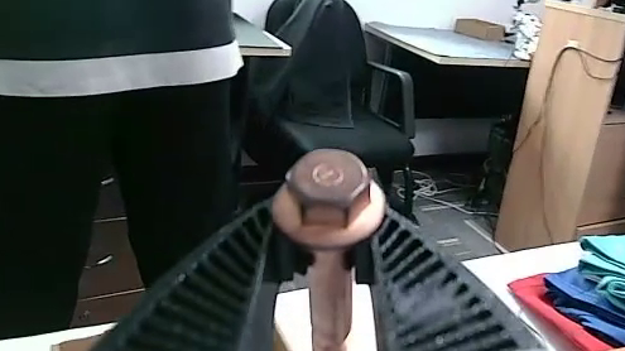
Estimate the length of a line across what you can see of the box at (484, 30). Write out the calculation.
Physical size ≈ 20.3 cm
Edge pixels: (456, 23), (504, 35)
Apparent size = √((504 − 456)² + (35 − 23)²) = 49 px
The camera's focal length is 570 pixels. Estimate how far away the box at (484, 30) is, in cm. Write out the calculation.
Depth = focal length × physical size ÷ apparent size = 570 × 20.3 ÷ 49 = 236.1 cm
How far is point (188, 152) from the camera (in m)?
0.895
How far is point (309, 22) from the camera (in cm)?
183.5
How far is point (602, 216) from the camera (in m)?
1.814
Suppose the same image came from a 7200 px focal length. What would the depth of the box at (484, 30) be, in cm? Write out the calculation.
Depth = focal length × physical size ÷ apparent size = 7200 × 20.3 ÷ 49 = 2982.9 cm
